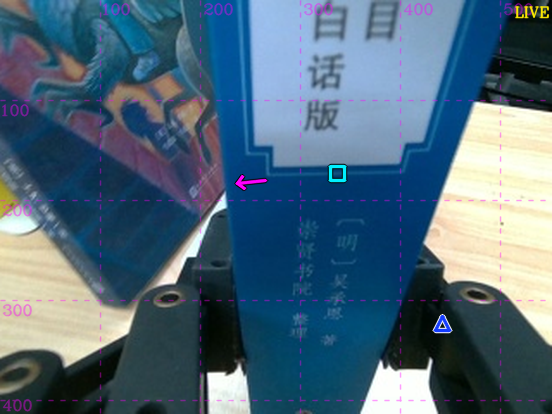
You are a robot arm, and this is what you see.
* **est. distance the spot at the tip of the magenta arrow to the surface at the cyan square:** 0.014 m
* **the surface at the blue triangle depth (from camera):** 0.070 m
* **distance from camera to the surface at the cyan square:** 0.050 m
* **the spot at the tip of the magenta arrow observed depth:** 0.051 m
